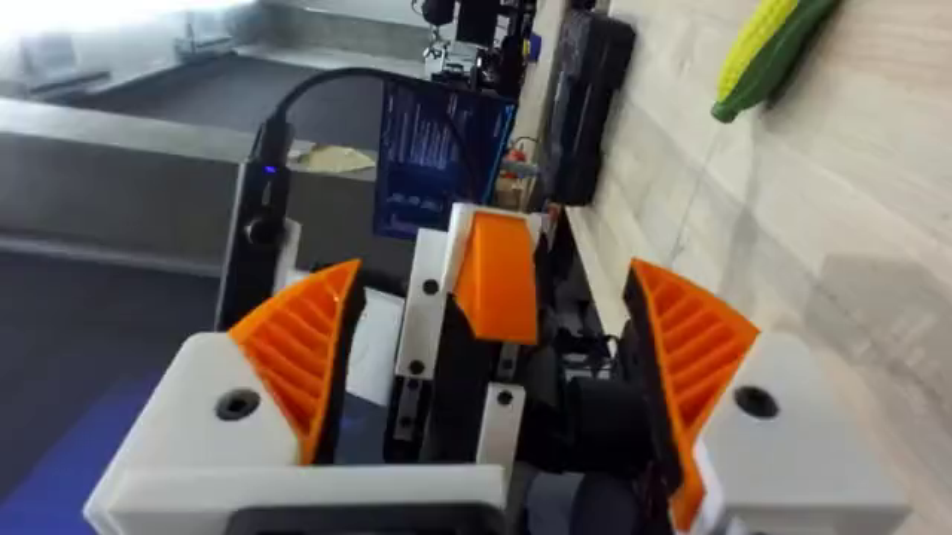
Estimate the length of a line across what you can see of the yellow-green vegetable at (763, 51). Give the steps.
Real size ≈ 3.5 cm
Endpoints: (738, 35), (792, 70)
Size in the image = √((792 − 738)² + (70 − 35)²) = 64 px
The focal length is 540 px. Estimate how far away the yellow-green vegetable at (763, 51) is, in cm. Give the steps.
Distance from the camera = focal length × real size / size in the image = 540 × 3.5 / 64 = 29.5 cm
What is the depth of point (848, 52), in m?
0.254
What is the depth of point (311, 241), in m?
2.118
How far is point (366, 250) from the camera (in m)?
2.139
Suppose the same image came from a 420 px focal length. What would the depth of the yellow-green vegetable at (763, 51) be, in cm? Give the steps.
Distance from the camera = focal length × real size / size in the image = 420 × 3.5 / 64 = 23.0 cm
